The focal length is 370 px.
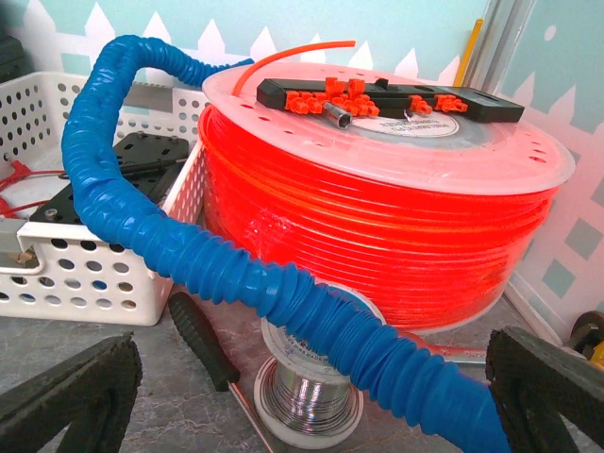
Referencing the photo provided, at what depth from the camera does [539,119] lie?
38.8cm

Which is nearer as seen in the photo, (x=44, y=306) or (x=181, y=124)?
(x=44, y=306)

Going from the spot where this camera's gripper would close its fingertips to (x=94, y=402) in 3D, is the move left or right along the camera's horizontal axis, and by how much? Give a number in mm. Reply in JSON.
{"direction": "left", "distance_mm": 47}

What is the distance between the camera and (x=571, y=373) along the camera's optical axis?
0.067 m

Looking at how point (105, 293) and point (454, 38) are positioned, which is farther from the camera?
point (454, 38)

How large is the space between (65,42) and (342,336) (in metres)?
0.442

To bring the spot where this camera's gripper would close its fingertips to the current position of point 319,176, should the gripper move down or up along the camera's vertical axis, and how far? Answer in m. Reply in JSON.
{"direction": "up", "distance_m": 0.060}

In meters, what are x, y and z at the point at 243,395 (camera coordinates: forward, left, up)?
(0.202, 0.031, -0.095)

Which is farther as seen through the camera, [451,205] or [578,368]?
[451,205]

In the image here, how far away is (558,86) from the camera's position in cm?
36.7

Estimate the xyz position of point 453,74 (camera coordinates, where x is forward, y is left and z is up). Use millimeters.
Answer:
(463, -196, 192)

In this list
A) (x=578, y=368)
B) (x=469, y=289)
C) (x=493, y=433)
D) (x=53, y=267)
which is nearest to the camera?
(x=578, y=368)

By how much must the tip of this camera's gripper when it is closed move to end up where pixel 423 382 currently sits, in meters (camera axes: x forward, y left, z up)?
(0.031, -0.042, -0.022)

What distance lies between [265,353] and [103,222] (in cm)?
12.9

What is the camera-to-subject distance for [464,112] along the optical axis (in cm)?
33.3

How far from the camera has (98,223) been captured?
16.1 centimetres

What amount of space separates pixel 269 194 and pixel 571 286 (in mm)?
317

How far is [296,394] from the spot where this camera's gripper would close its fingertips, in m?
0.103

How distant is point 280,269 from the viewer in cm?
15.3

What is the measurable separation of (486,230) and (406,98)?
0.149 m

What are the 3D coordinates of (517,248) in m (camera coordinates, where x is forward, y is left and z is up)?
(0.252, -0.151, -0.016)

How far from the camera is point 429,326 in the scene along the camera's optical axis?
264 mm

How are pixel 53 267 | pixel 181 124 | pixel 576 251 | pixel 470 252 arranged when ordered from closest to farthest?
pixel 53 267 < pixel 470 252 < pixel 576 251 < pixel 181 124

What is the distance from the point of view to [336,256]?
22.7 cm

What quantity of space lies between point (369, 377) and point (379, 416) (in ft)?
0.297

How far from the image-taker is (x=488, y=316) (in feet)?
0.970

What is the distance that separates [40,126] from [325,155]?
0.352 meters
